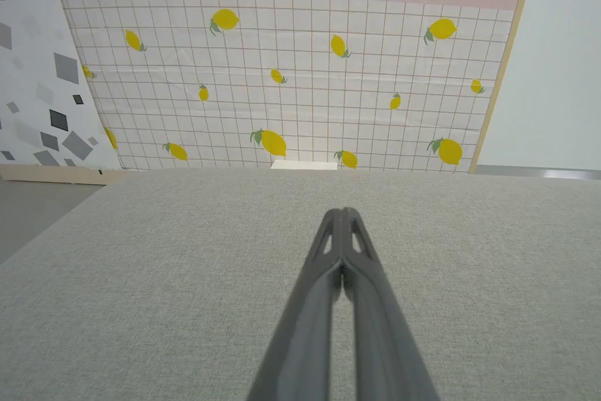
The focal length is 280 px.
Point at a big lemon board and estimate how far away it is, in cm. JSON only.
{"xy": [259, 82], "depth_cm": 82.8}
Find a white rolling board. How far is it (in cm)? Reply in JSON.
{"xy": [597, 110], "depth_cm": 99.9}
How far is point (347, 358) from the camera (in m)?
0.19
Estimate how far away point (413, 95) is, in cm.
83.1
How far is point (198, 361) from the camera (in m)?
0.19
